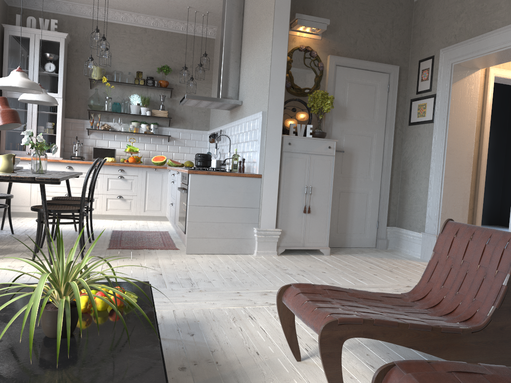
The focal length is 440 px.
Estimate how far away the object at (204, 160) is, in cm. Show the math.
Endpoints: (195, 160), (211, 160)
True size: about 17.5 cm
Size in pixels = 211 - 195 = 16 px
Distance from the camera = focal length * true size / size in pixels = 440 * 17.5 / 16 = 481.2 cm
